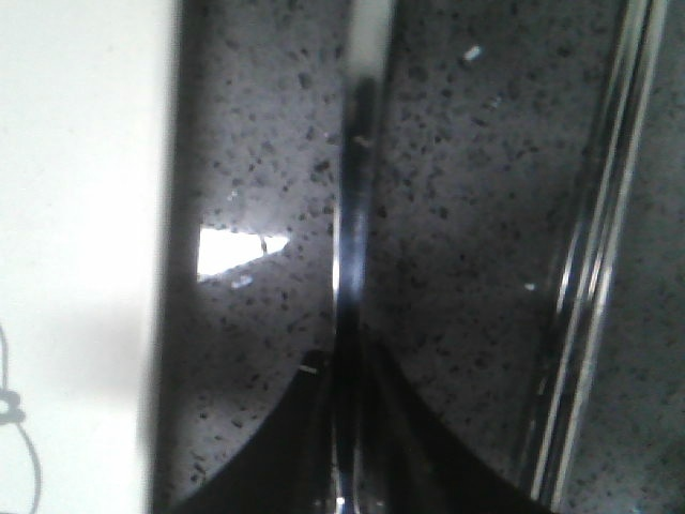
is the camera less than 0.05 meters away from the spot at (109, 57)
Return a boolean.

False

What is the true 3D distance from the spot at (333, 38) to the spot at (109, 57)? Answer in a sentence.

Between the spot at (333, 38) and the spot at (109, 57), the distance is 0.048 meters.

Does the gap between the lens and the spot at (33, 273) exceed 0.2 meters? Return a boolean.

False

